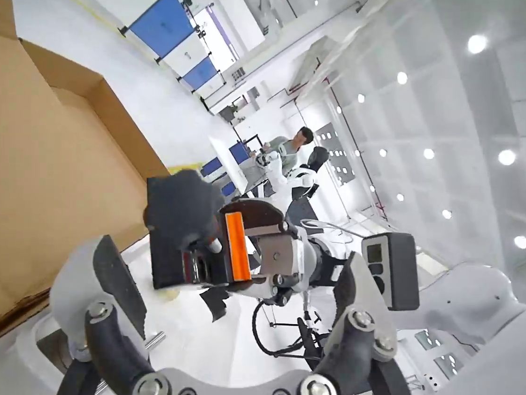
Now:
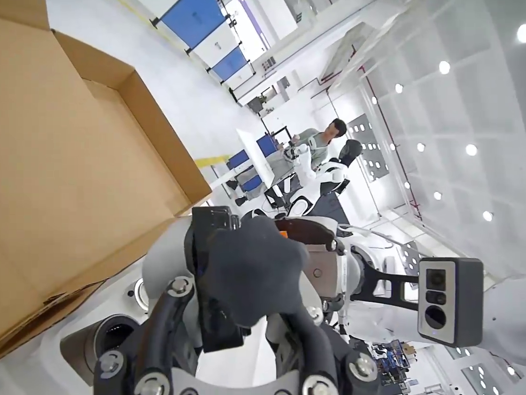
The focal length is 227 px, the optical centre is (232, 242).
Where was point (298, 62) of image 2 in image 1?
[267, 73]
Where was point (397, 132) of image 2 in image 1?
[361, 139]
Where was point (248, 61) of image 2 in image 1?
[218, 71]
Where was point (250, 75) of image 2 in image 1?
[220, 85]
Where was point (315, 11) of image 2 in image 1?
[281, 25]
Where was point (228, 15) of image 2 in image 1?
[197, 26]
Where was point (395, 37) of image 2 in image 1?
[356, 50]
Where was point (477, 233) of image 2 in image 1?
[438, 229]
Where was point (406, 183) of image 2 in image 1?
[372, 186]
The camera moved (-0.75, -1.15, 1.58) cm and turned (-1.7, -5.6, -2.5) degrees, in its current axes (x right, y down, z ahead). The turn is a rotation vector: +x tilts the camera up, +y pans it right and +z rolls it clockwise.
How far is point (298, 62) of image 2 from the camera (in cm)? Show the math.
In image 1: (267, 73)
Lens distortion: too large to triangulate
Depth ≈ 452.2 cm
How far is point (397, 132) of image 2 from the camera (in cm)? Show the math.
In image 1: (361, 139)
Lens distortion: too large to triangulate
Depth ≈ 496.6 cm
